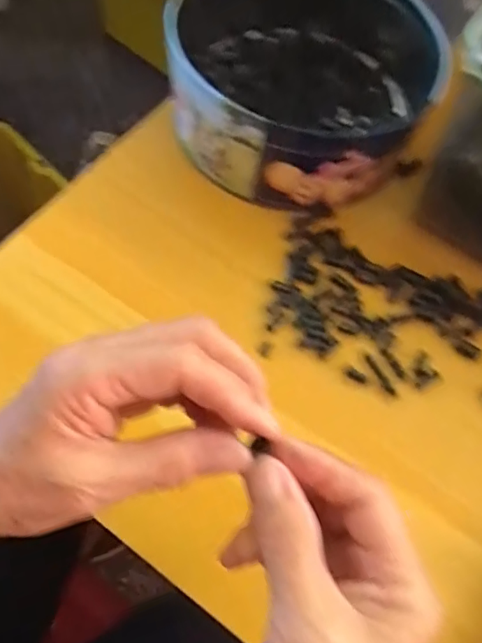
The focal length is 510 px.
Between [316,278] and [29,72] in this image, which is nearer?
[316,278]

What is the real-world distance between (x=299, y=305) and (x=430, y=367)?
0.095 meters

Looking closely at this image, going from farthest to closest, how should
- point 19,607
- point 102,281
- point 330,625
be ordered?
point 19,607 > point 102,281 > point 330,625

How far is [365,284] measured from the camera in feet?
1.188

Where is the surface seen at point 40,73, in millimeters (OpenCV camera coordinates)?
(-476, -586, 1221)

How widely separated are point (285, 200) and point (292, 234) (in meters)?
0.025

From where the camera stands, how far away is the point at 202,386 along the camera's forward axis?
0.189 meters

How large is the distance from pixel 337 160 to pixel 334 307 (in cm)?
9.7

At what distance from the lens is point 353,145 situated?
331mm

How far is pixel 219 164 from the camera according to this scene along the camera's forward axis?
37.4 cm

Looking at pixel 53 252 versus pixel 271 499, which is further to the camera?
pixel 53 252

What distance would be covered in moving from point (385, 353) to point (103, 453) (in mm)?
210

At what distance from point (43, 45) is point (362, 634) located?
1.342 metres

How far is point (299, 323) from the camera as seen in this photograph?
1.128 ft

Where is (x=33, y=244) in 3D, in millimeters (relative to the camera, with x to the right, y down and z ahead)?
(-142, -52, 349)

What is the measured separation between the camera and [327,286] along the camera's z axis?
35.7 cm

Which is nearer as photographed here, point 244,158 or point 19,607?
point 244,158

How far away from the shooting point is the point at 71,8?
1.112 metres

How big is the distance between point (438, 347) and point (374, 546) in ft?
0.593

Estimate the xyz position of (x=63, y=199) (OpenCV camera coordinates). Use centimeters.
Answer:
(-12.7, -8.7, 36.6)

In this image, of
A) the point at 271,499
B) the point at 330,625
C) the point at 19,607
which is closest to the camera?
the point at 330,625

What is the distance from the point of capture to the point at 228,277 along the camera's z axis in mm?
358

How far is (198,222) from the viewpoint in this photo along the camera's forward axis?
37.3cm
